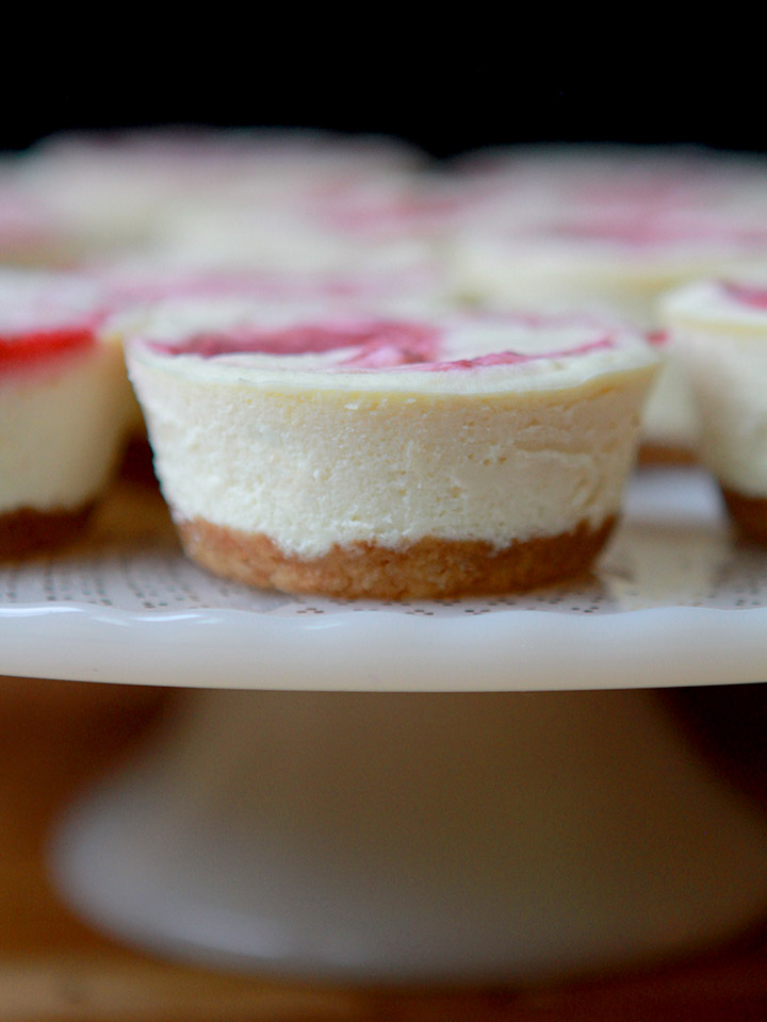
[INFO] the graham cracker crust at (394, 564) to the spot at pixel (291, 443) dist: 2 cm
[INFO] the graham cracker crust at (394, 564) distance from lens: 24 cm
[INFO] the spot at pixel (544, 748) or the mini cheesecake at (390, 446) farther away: the spot at pixel (544, 748)
